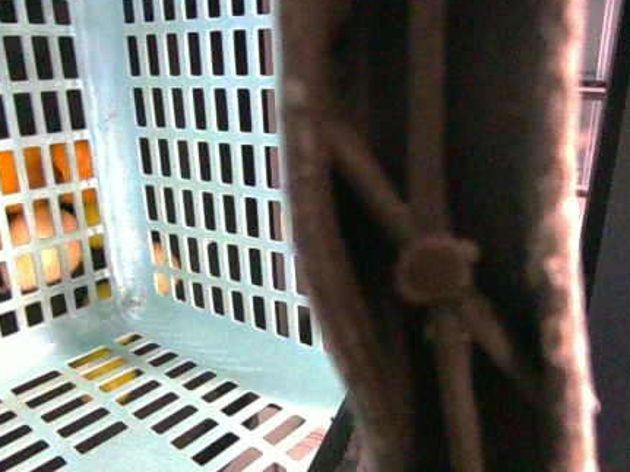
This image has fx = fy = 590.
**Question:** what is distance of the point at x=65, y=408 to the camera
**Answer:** Somewhere near 33.4 centimetres.

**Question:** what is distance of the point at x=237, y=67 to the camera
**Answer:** Somewhere near 27.9 centimetres.

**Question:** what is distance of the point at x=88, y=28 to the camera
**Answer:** Somewhere near 31.1 centimetres.

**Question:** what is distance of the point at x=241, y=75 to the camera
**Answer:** Somewhere near 27.9 centimetres.

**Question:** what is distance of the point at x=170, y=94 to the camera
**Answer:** Somewhere near 31.0 centimetres.

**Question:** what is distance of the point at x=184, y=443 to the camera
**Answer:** Somewhere near 27.6 centimetres.

